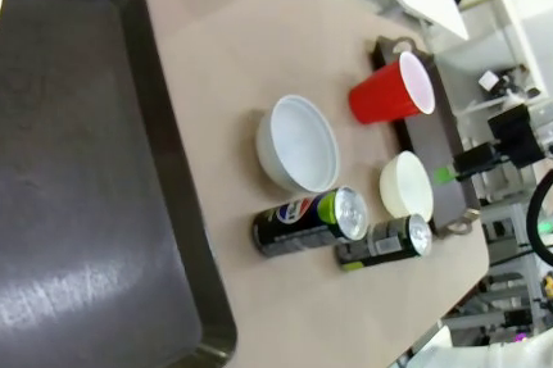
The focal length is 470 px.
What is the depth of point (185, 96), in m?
0.48
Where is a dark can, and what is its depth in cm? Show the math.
Location: (332, 217)
Edge pixels: (305, 197), (314, 246)
Size in pixels = sqrt((314 - 305)^2 + (246 - 197)^2) = 50 px
Physical size ≈ 5.1 cm
Depth = focal length * physical size / size in pixels = 470 * 5.1 / 50 = 47.9 cm
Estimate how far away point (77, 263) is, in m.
0.35
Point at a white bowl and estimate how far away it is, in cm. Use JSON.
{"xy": [298, 155], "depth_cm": 56.9}
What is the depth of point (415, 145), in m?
0.85
